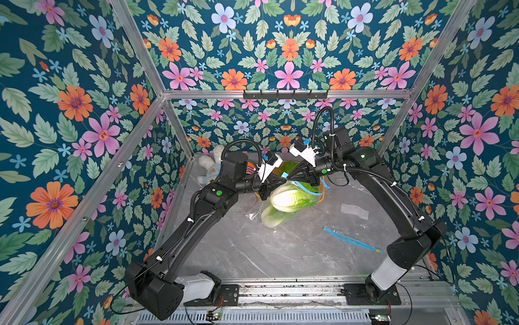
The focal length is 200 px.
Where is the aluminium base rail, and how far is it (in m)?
(443, 293), 0.767 m
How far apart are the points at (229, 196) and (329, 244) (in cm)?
57.3
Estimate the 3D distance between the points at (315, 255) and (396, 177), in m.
0.659
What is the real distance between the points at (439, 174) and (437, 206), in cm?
13.4
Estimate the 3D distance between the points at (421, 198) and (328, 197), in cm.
42.4
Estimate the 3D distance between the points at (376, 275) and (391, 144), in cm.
79.4
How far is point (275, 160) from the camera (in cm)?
58.3
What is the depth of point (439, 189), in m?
0.830
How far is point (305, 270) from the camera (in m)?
0.813
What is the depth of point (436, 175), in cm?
84.1
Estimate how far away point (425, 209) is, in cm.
90.9
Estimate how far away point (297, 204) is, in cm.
72.6
